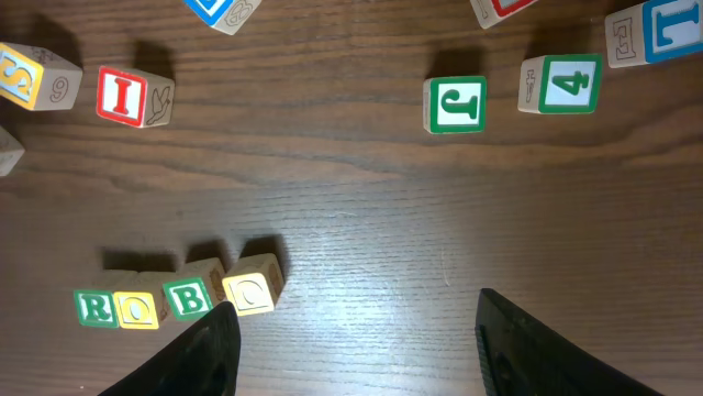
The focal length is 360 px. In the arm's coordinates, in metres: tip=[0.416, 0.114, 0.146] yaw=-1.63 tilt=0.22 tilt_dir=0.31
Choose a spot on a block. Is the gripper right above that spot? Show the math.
Block: pixel (40, 77)
Spot straight below the gripper: (367, 197)
Offset right in the image ≈ -0.195 m
Offset up in the image ≈ 0.077 m
Image right, in the arm's axes = (cos(yaw), sin(yaw)) = (cos(-1.63), sin(-1.63)) = (-0.059, -0.998)
Image up, in the arm's axes = (-sin(yaw), cos(yaw)) = (0.998, -0.059)
Move = offset right × image right + offset up × image up = -0.195 × (-0.059, -0.998) + 0.077 × (0.998, -0.059) = (0.088, 0.190) m
New position = tip + move = (0.416, 0.114) + (0.088, 0.190) = (0.504, 0.304) m
Distance to move = √(0.088² + 0.190²) = 0.209 m
Lined up (within 0.02 m)? 0.209 ≥ 0.02, so no
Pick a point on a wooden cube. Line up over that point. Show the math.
Wooden cube: pixel (253, 282)
Spot straight below the gripper: (367, 197)
Offset right in the image ≈ -0.074 m
Offset up in the image ≈ -0.052 m
Image right, in the arm's axes = (cos(yaw), sin(yaw)) = (cos(-1.63), sin(-1.63)) = (-0.059, -0.998)
Image up, in the arm's axes = (-sin(yaw), cos(yaw)) = (0.998, -0.059)
Move = offset right × image right + offset up × image up = -0.074 × (-0.059, -0.998) + (-0.052) × (0.998, -0.059) = (-0.048, 0.077) m
New position = tip + move = (0.416, 0.114) + (-0.048, 0.077) = (0.368, 0.191) m
Distance to move = √((-0.048)² + 0.077²) = 0.091 m
Lined up already (within 0.02 m)? 0.091 ≥ 0.02, so no
